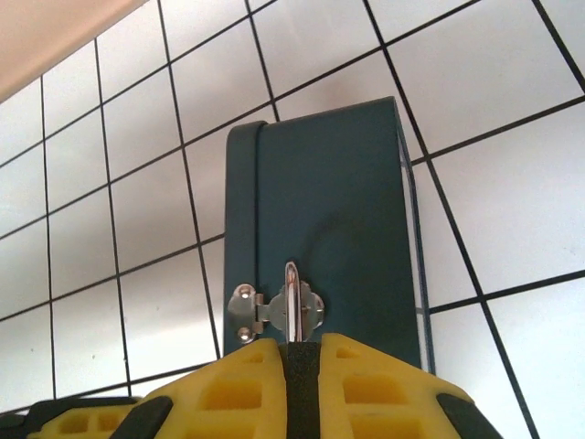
Query: Measure the spot at pixel <522, 333> to the spot at pixel <413, 48>, straight line. In centimetres, please. Reply in plain English.
Result: As the crow flies, the spot at pixel <522, 333> to the spot at pixel <413, 48> is 21.1 cm.
Query: distance from the spot at pixel <22, 269> to the spot at pixel <347, 223>? In centimetres, please. Reply in plain English.
Result: The 3D distance between the spot at pixel <22, 269> and the spot at pixel <347, 223> comes to 44.3 cm.
Query: What is the distance between the camera and the spot at pixel <22, 269>? In centimetres, please. Reply in plain English.
Result: The depth at the spot at pixel <22, 269> is 41.3 cm.
Query: Which is nearer to us in this shot, the spot at pixel <413, 48> or the spot at pixel <347, 223>? Reply in plain English.
Result: Depth-wise, of the spot at pixel <413, 48> and the spot at pixel <347, 223>, the nearer is the spot at pixel <347, 223>.
